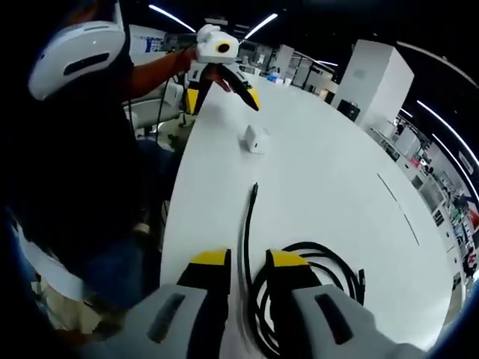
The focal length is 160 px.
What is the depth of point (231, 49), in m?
0.25
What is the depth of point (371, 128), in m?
2.01
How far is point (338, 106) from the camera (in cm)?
233.0
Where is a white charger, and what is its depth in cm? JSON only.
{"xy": [257, 136], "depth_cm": 25.5}
